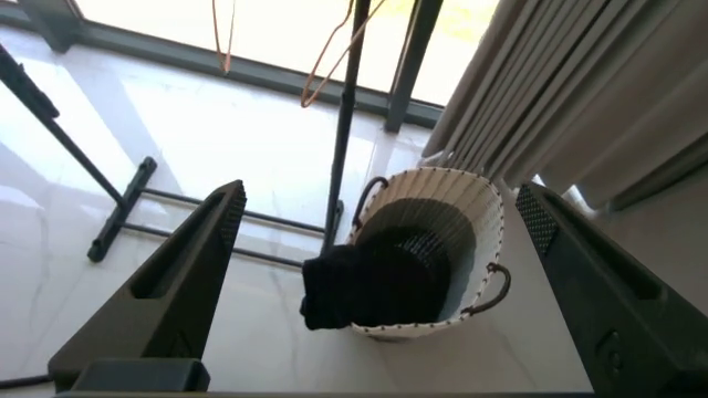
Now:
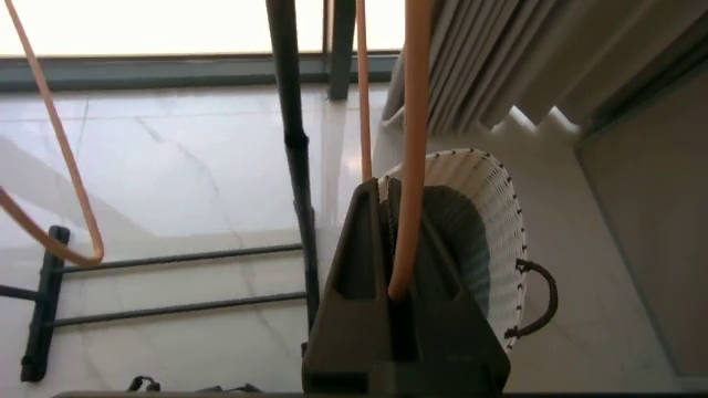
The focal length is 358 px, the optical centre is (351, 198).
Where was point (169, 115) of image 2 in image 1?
[258, 105]
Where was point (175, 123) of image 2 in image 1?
[260, 112]
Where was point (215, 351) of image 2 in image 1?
[230, 287]
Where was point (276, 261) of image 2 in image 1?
[300, 235]
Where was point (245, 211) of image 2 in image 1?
[289, 190]
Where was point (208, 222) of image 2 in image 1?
[259, 190]
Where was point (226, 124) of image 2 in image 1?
[297, 124]
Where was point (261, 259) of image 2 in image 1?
[290, 230]
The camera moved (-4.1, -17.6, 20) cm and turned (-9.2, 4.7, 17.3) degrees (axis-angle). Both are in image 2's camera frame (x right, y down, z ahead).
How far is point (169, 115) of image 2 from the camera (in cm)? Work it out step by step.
Match in image 1: (258, 105)
Lens distortion: small
Without the rotation = (258, 105) rotated by (9.2, -4.7, -17.3) degrees = (186, 78)
Parallax in y = 78 − 115 = -37 px
Pixels from centre = 78 − 198 = -120 px
Depth = (focal length × move down − pixels from centre × move ahead) / parallax = (358 × (-17.6) − (-120) × 20) / (-37) = (-6300.8 − (-2400)) / (-37) = -3900.8 / (-37) = 105.4 cm
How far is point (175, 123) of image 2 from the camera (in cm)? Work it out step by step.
Match in image 1: (260, 112)
Lens distortion: small
Without the rotation = (260, 112) rotated by (9.2, -4.7, -17.3) degrees = (191, 84)
Parallax in y = 84 − 123 = -39 px
Pixels from centre = 84 − 198 = -114 px
Depth = (focal length × move down − pixels from centre × move ahead) / parallax = (358 × (-17.6) − (-114) × 20) / (-39) = (-6300.8 − (-2280)) / (-39) = -4020.8 / (-39) = 103.1 cm
